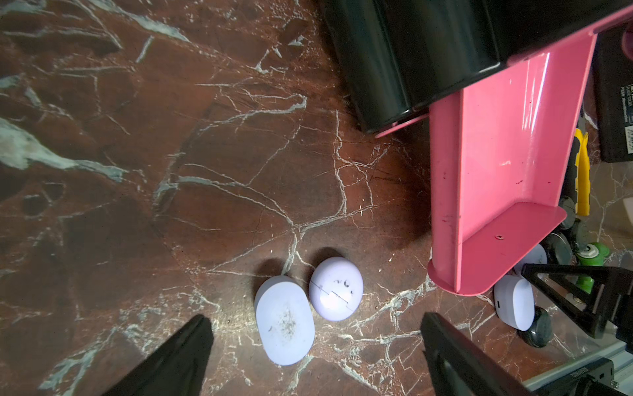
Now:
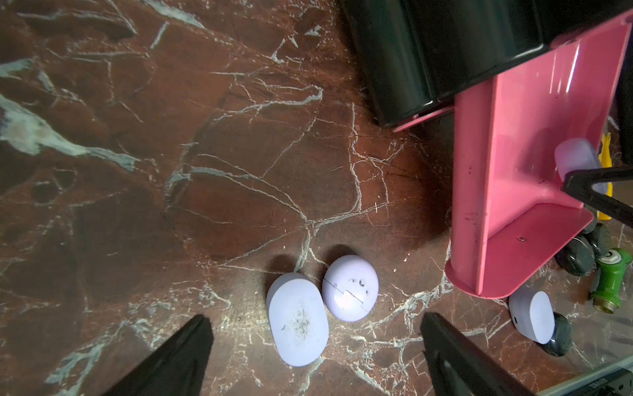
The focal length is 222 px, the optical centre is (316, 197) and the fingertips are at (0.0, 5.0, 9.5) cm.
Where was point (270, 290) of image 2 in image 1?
[258, 293]
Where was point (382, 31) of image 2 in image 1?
[361, 43]
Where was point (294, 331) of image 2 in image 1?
[281, 331]
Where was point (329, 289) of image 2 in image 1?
[315, 290]
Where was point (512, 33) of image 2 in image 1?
[475, 50]
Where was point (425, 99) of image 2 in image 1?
[403, 108]
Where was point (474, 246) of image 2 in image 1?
[451, 247]
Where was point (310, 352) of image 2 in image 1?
[297, 352]
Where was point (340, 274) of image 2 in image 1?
[326, 276]
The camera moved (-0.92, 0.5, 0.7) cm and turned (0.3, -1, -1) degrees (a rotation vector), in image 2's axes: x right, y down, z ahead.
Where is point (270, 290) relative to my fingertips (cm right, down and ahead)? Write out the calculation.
In image 1: (258, 293)
Lens distortion: small
Corrected for the turn = (258, 293) rotated by (-0.3, 1, 1) degrees = (260, 293)
Disparity in x = 260 − 270 = -10 px
Pixels from centre = 260 − 316 = -56 px
Depth = (focal length × move right − pixels from centre × move ahead) / disparity = (222 × (-0.92) − (-56) × 0.7) / (-10) = (-204.24 − (-39.2)) / (-10) = -165.04 / (-10) = 16.5 cm
Right of the camera ≈ -3.4 cm
Down from the camera ≈ 6.5 cm
From the fingertips = (right, down, depth) − fingertips = (-3.4, 6.5, 16.5) − (0.0, 5.0, 9.5) = (-3.4, 1.5, 7.0) cm
Would the fingertips close on that exact spot? no
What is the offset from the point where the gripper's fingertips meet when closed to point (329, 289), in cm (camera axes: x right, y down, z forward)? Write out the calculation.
In image 1: (315, 290)
Lens distortion: small
Corrected for the turn = (315, 290) rotated by (-0.3, 1, 1) degrees = (317, 291)
Disparity in x = 317 − 329 = -12 px
Pixels from centre = 317 − 316 = 1 px
Depth = (focal length × move right − pixels from centre × move ahead) / disparity = (222 × (-0.92) − 1 × 0.7) / (-12) = (-204.24 − 0.7) / (-12) = -204.94 / (-12) = 17.1 cm
Right of the camera ≈ 1.0 cm
Down from the camera ≈ 6.7 cm
From the fingertips = (right, down, depth) − fingertips = (1.0, 6.7, 17.1) − (0.0, 5.0, 9.5) = (1.0, 1.7, 7.6) cm
Would the fingertips close on that exact spot? no
